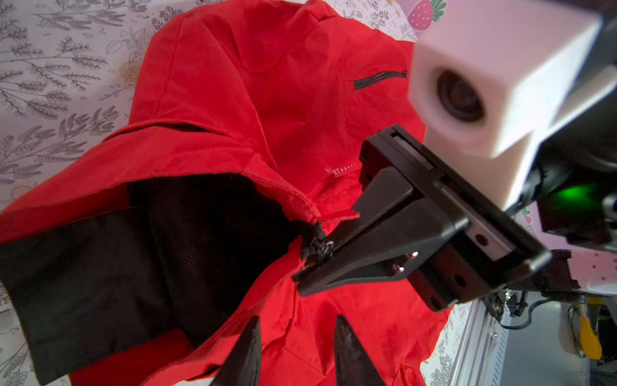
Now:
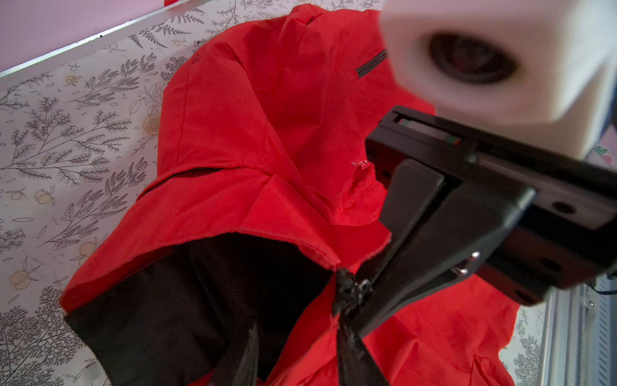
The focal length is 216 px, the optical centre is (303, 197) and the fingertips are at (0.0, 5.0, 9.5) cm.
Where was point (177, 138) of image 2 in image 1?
[160, 93]
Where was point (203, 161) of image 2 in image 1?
[190, 120]
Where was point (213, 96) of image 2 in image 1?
[205, 60]
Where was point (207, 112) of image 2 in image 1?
[196, 76]
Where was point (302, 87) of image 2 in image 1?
[298, 80]
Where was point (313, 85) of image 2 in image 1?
[310, 82]
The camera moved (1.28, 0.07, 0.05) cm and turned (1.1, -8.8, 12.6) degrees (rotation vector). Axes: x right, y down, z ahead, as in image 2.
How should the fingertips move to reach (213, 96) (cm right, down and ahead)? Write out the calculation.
Match in image 1: (205, 60)
Lens distortion: small, but non-square pixels can throw off triangulation
Depth by eye ≈ 19.3 cm
Right of the camera ≈ -8.0 cm
Down from the camera ≈ -8.5 cm
Offset = (right, down, depth) - fingertips = (-8.0, -8.5, 19.3) - (0.0, 5.0, 9.5) = (-8.0, -13.5, 9.8) cm
Between the fingers? no
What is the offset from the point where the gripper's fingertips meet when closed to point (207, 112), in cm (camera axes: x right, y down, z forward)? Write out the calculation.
Match in image 1: (196, 76)
Lens distortion: small, but non-square pixels can throw off triangulation
Depth by eye ≈ 18.5 cm
Right of the camera ≈ -8.2 cm
Down from the camera ≈ -6.8 cm
Offset = (right, down, depth) - fingertips = (-8.2, -6.8, 18.5) - (0.0, 5.0, 9.5) = (-8.2, -11.8, 9.0) cm
Between the fingers? no
